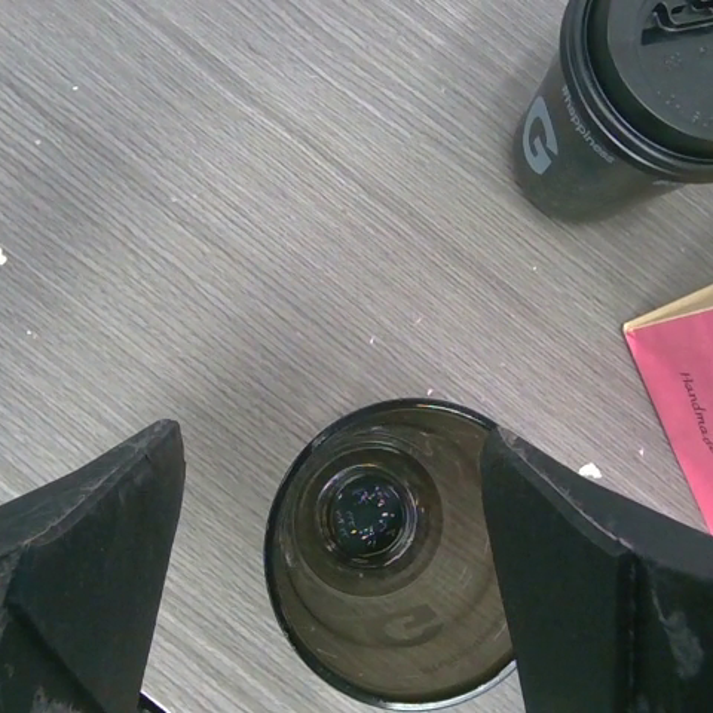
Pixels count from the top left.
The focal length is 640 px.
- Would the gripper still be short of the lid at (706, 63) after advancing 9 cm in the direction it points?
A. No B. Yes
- B
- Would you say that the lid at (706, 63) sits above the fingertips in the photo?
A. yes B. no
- A
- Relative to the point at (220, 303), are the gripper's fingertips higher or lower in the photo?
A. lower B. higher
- A
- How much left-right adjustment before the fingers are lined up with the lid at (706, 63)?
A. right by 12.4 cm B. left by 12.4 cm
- A
